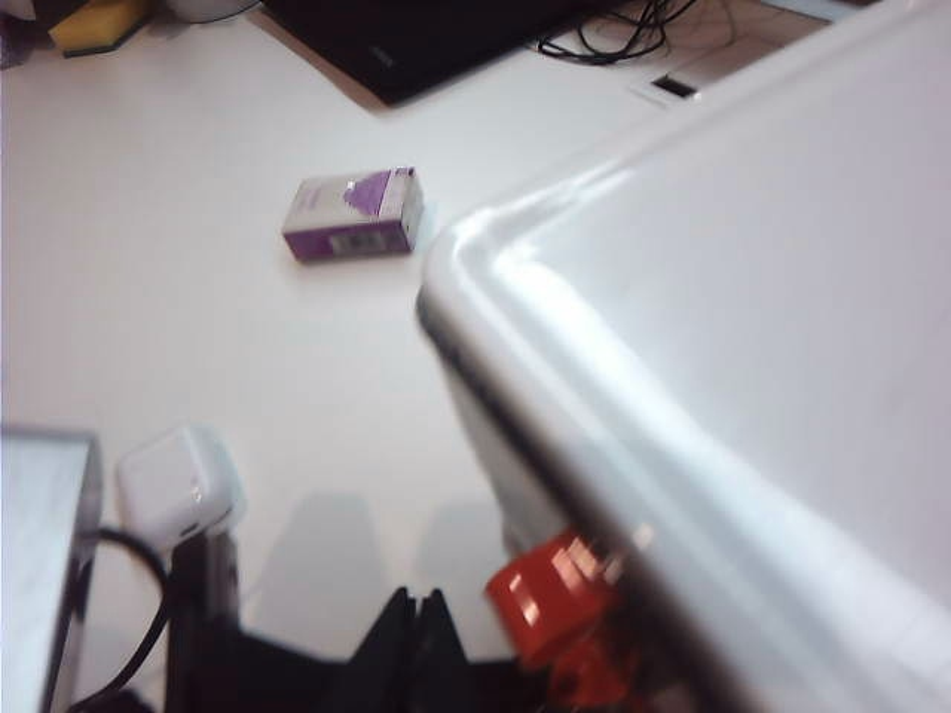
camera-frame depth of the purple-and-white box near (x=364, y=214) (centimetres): 40
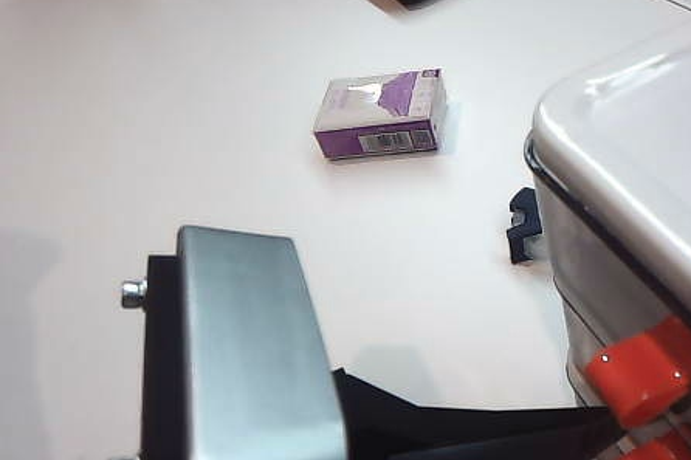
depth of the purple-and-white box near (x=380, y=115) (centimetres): 43
